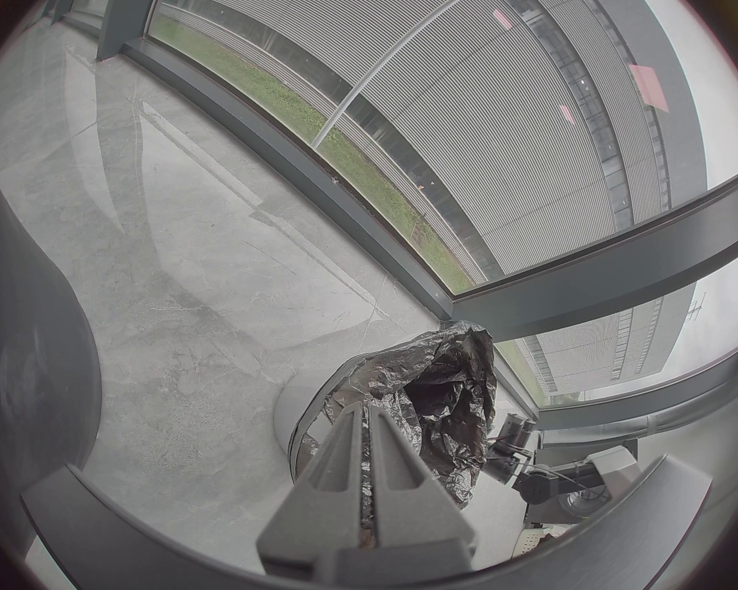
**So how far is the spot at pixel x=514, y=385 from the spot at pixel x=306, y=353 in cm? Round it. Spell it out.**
one hundred twelve centimetres

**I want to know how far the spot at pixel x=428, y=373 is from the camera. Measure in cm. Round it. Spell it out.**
twenty-seven centimetres

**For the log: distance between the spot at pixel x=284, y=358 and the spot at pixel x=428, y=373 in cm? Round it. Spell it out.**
twenty-four centimetres

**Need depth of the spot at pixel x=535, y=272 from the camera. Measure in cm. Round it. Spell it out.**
fifty centimetres

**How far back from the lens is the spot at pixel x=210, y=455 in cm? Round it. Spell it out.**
twenty-two centimetres

